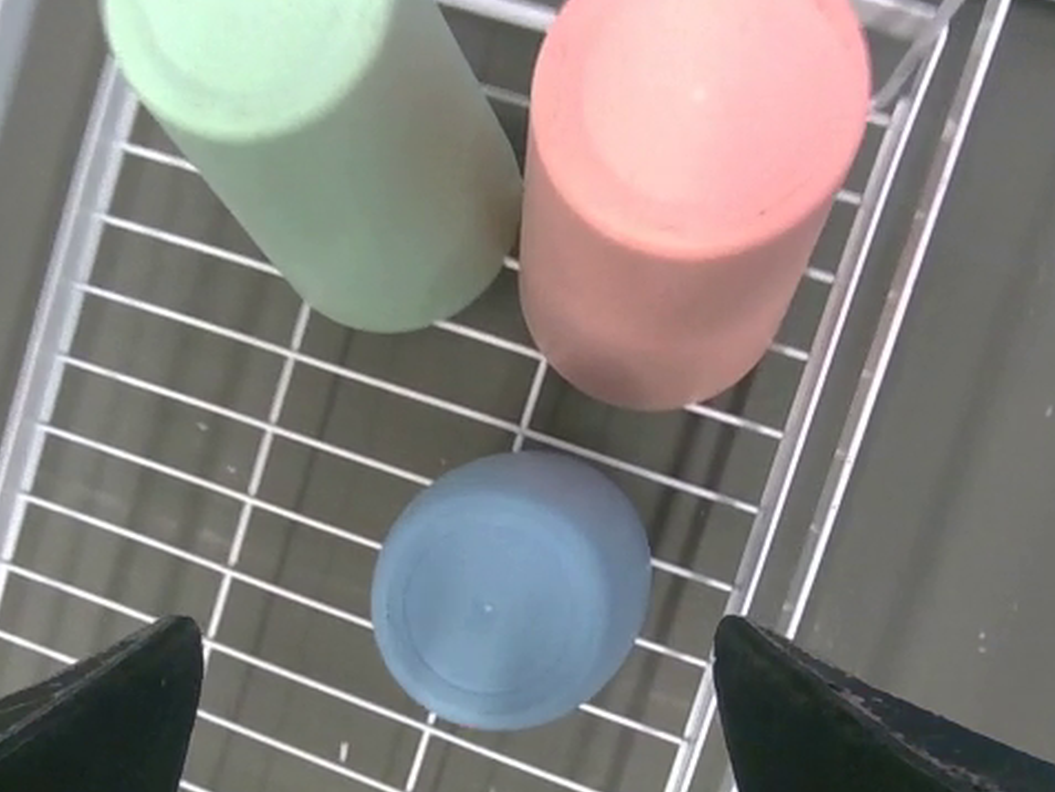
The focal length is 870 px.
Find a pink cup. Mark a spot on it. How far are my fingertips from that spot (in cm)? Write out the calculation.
Where the fingertips would meet: pixel (455, 636), depth ≈ 14.9 cm
Pink cup: pixel (695, 102), depth ≈ 15.3 cm
Forward = object depth - fingertip depth = 15.3 - 14.9 = 0.4 cm
Right of the fingertips ≈ 4.2 cm
Down from the fingertips ≈ -9.4 cm
Distance = √(forward² + right² + down²) = √(0.4² + 4.2² + (-9.4)²) = 10.3 cm
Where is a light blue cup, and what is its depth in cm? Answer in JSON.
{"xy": [509, 598], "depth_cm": 18.3}
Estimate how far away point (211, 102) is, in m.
0.166
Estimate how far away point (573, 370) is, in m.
0.270
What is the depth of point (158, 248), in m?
0.352
